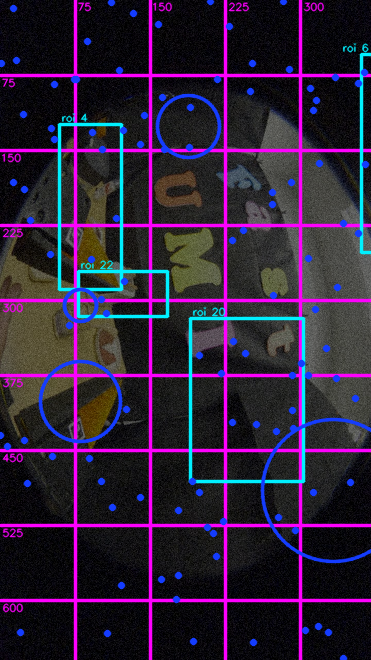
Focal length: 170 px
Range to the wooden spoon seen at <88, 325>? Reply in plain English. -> 36.0 centimetres, roughly.
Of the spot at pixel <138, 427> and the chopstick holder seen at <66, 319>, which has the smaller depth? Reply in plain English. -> The chopstick holder seen at <66, 319> is nearer.
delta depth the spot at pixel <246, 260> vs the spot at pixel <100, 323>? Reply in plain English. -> The spot at pixel <246, 260> sits 24.5 centimetres further back.
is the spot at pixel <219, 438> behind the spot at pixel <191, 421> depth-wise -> no
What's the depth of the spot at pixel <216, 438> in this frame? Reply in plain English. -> Depth: 68.3 centimetres.
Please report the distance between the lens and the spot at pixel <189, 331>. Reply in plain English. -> 87.2 centimetres.
